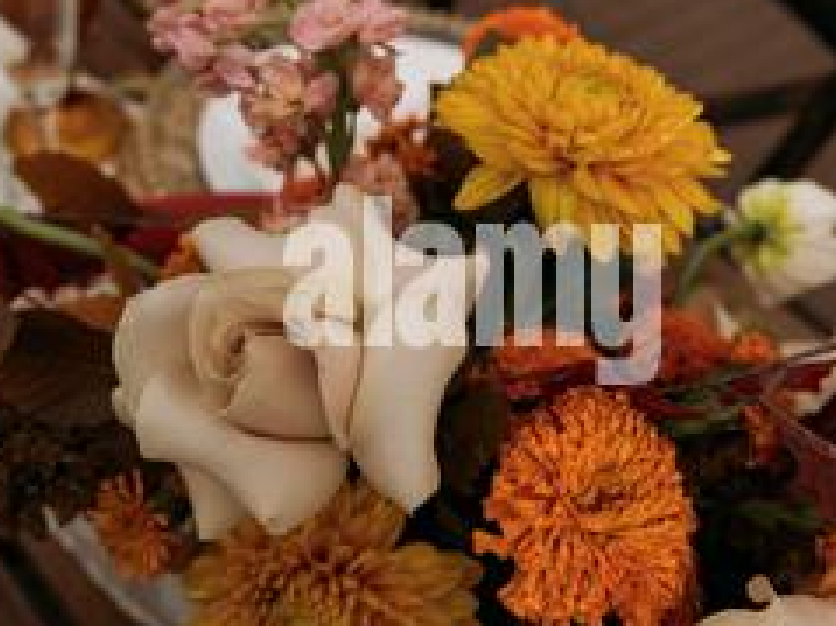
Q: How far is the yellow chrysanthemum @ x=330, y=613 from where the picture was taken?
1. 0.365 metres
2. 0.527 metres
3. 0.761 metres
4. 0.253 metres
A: 2
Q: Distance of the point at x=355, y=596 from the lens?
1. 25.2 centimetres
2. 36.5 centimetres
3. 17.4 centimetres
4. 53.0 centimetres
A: 4
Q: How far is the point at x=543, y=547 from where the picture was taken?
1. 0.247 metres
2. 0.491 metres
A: 2
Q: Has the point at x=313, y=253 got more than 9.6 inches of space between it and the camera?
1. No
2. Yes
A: 2
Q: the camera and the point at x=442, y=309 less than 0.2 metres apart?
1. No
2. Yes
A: 1
